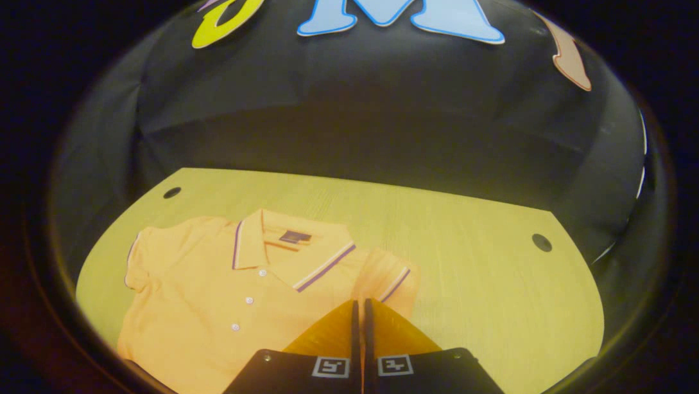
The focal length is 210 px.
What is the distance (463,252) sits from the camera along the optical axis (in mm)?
250

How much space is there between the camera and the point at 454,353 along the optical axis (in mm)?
54

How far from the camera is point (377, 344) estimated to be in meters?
0.07

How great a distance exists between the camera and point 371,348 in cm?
7.2

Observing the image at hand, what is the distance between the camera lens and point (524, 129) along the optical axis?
0.860 feet

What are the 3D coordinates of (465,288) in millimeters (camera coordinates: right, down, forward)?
(139, 121, 196)

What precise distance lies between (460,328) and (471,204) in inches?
11.39

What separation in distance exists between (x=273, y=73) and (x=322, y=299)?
0.43 meters

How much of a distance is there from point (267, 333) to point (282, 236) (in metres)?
0.16

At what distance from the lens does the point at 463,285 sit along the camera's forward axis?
0.20m

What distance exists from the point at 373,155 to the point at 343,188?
9.2 cm

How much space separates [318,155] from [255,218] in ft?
0.62

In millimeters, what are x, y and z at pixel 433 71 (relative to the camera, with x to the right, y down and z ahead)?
(130, -236, 254)

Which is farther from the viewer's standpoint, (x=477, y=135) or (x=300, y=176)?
(x=300, y=176)

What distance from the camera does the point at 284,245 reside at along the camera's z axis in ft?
0.87

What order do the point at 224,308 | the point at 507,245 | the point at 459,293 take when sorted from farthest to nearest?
the point at 507,245, the point at 459,293, the point at 224,308

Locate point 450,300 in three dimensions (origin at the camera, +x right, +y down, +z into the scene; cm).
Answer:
(11.3, 13.0, 18.4)

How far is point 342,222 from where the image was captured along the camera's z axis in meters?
0.32

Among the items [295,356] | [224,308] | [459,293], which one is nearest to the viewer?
[295,356]

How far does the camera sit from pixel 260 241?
0.26 meters

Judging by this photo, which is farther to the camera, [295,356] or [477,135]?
[477,135]

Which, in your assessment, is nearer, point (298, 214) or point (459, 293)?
point (459, 293)

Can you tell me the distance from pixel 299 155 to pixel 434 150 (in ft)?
0.87
